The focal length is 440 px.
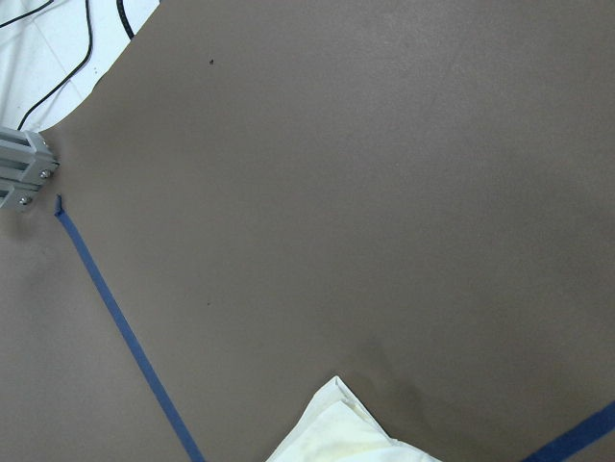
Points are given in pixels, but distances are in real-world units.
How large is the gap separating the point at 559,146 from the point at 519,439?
5.97 inches

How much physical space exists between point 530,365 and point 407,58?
0.185 metres

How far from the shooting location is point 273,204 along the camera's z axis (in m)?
0.298

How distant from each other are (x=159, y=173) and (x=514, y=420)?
28.5 cm

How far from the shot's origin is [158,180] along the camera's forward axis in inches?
13.44

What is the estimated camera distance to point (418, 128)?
0.262 meters

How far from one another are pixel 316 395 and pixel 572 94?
0.219 m

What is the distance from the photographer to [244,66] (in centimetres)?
31.7

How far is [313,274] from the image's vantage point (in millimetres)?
281

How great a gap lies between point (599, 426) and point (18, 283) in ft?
1.459

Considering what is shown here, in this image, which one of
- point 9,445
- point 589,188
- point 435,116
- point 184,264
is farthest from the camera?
point 9,445

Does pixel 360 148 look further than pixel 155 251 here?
No

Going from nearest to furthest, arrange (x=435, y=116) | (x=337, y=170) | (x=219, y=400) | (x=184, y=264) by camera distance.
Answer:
(x=435, y=116) → (x=337, y=170) → (x=219, y=400) → (x=184, y=264)

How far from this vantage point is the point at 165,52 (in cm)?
34.9

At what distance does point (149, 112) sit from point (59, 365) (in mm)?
222

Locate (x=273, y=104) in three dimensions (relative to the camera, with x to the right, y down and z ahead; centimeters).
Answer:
(-2.4, -8.6, 30.5)

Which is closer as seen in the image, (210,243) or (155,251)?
(210,243)

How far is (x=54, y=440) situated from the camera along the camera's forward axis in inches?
14.33

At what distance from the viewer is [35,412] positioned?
14.81 inches

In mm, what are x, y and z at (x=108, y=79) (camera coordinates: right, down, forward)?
(-168, -126, 372)

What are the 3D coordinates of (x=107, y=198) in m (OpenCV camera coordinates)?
(-0.164, -0.025, 0.362)

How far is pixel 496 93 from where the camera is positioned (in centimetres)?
24.5

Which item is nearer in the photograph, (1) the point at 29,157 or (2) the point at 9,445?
(1) the point at 29,157
